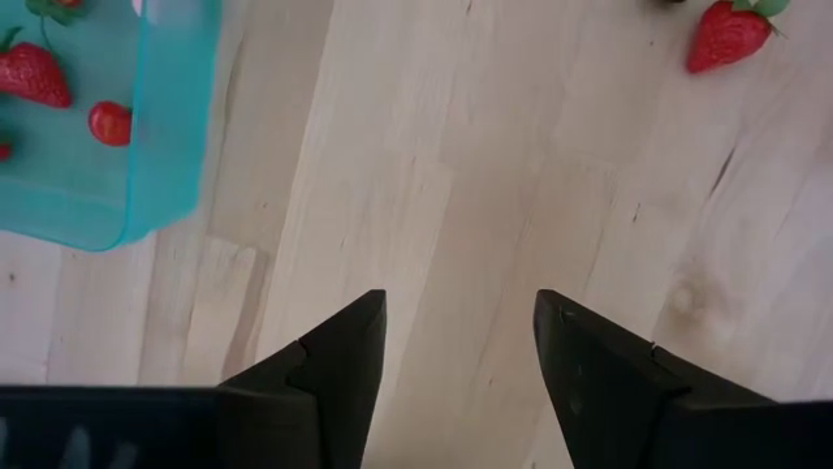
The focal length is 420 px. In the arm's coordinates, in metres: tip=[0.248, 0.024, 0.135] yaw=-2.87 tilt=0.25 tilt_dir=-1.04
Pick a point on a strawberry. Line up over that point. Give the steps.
Strawberry: pixel (736, 28)
Spot straight below the gripper: (453, 245)
Error right in the image ≈ 0.138 m
Error up in the image ≈ 0.112 m
Image right, in the arm's axes = (cos(yaw), sin(yaw)) = (cos(-2.87), sin(-2.87)) = (-0.963, -0.268)
Image up, in the arm's axes = (-sin(yaw), cos(yaw)) = (0.268, -0.963)
Move = error right × image right + error up × image up = 0.138 × (-0.963, -0.268) + 0.112 × (0.268, -0.963) = (-0.103, -0.145) m
Target = tip + move = (0.248, 0.024) + (-0.103, -0.145) = (0.145, -0.121) m
Length of the move = √((-0.103)² + (-0.145)²) = 0.178 m
Lined up before the move (within 0.02 m)? 0.178 ≥ 0.02, so no
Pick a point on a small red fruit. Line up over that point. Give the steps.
Small red fruit: pixel (111, 116)
Spot straight below the gripper: (453, 245)
Error right in the image ≈ -0.198 m
Error up in the image ≈ 0.078 m
Image right, in the arm's axes = (cos(yaw), sin(yaw)) = (cos(-2.87), sin(-2.87)) = (-0.963, -0.268)
Image up, in the arm's axes = (-sin(yaw), cos(yaw)) = (0.268, -0.963)
Move = error right × image right + error up × image up = -0.198 × (-0.963, -0.268) + 0.078 × (0.268, -0.963) = (0.212, -0.022) m
Target = tip + move = (0.248, 0.024) + (0.212, -0.022) = (0.460, 0.002) m
Length of the move = √(0.212² + (-0.022)²) = 0.213 m
Lined up before the move (within 0.02 m)? 0.213 ≥ 0.02, so no
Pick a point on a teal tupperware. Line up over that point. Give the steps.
Teal tupperware: pixel (91, 194)
Spot straight below the gripper: (453, 245)
Error right in the image ≈ -0.230 m
Error up in the image ≈ 0.033 m
Image right, in the arm's axes = (cos(yaw), sin(yaw)) = (cos(-2.87), sin(-2.87)) = (-0.963, -0.268)
Image up, in the arm's axes = (-sin(yaw), cos(yaw)) = (0.268, -0.963)
Move = error right × image right + error up × image up = -0.230 × (-0.963, -0.268) + 0.033 × (0.268, -0.963) = (0.230, 0.030) m
Target = tip + move = (0.248, 0.024) + (0.230, 0.030) = (0.478, 0.054) m
Length of the move = √(0.230² + 0.030²) = 0.232 m
Lined up before the move (within 0.02 m)? 0.232 ≥ 0.02, so no
